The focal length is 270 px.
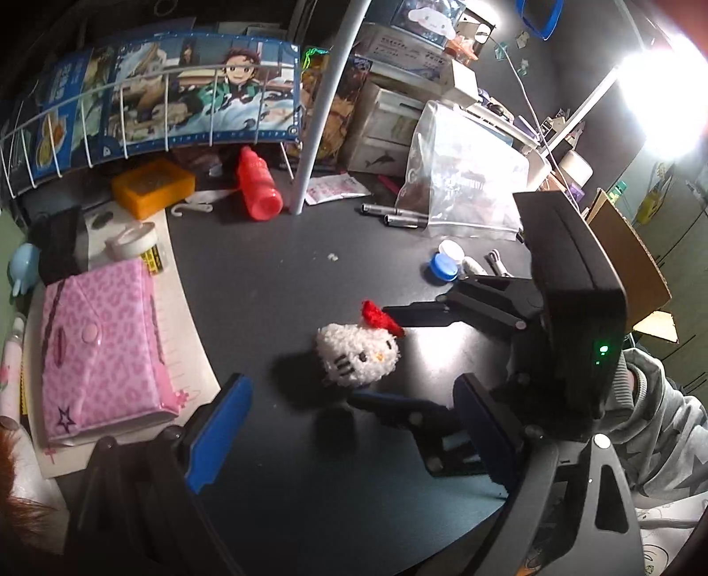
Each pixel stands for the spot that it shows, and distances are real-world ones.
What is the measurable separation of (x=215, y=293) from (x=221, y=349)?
46mm

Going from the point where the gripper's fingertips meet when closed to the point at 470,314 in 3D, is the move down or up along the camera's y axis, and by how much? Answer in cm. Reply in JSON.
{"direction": "up", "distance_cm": 2.4}

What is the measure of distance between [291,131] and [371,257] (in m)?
0.139

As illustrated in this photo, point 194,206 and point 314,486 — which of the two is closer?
point 314,486

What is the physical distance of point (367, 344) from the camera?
168 millimetres

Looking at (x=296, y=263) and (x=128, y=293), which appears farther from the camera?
(x=296, y=263)

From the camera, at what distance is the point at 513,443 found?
6.5 cm

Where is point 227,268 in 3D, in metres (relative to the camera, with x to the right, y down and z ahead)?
(-0.102, -0.025, 0.201)

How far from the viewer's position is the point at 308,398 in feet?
0.554

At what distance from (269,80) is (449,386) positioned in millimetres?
304

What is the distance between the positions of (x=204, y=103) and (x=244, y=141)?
2.02 inches

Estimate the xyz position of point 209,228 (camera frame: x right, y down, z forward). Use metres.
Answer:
(-0.131, -0.065, 0.217)

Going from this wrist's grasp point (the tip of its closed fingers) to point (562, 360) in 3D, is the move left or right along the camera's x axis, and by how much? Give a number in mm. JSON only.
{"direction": "right", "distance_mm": 80}

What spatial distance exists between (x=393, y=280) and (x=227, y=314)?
0.488 ft

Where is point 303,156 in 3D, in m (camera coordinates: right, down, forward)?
(-0.043, -0.122, 0.207)

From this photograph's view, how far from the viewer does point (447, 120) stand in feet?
0.838

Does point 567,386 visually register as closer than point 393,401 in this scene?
Yes

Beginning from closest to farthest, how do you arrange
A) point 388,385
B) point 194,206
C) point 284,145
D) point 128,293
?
point 128,293 < point 388,385 < point 194,206 < point 284,145

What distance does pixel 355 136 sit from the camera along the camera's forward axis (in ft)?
0.971

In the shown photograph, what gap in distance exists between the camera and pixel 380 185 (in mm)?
339

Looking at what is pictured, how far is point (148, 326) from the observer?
0.128 meters

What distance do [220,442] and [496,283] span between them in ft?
0.648

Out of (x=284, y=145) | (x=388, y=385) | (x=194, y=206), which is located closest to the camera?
(x=388, y=385)

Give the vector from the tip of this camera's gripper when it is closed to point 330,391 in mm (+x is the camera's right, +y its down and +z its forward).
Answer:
(-15, 27, 46)

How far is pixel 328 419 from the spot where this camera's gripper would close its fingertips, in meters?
0.057

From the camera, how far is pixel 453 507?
149mm

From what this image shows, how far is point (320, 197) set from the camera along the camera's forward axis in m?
0.280
